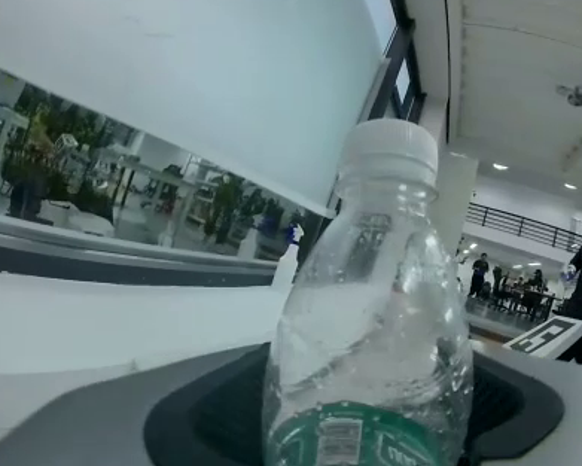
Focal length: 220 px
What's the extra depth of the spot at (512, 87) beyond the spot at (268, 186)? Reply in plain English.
Close to 0.41 m.

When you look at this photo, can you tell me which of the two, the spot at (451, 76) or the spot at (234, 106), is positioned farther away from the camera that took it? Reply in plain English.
My answer is the spot at (451, 76).

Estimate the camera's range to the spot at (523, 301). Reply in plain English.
Around 3.62 m.

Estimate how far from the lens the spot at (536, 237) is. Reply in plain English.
Roughly 4.52 m.

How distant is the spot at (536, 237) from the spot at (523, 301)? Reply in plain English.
Estimated: 2.86 m.

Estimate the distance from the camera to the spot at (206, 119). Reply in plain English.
0.66 m, roughly.

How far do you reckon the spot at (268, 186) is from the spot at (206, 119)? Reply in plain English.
Looks like 0.37 m.

